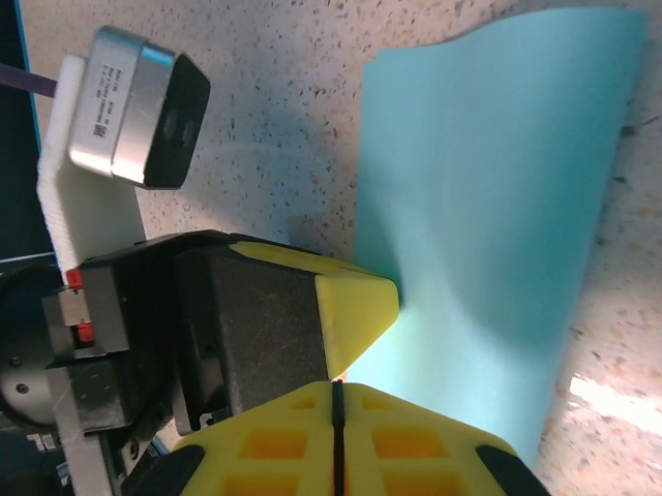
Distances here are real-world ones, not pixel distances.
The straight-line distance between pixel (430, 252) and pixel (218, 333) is 7.6 cm.
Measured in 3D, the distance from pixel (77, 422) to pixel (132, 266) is 4.2 cm.
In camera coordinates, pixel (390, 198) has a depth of 15.0 cm.
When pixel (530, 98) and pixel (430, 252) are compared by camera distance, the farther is pixel (430, 252).
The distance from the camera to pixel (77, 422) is 10.3 cm.
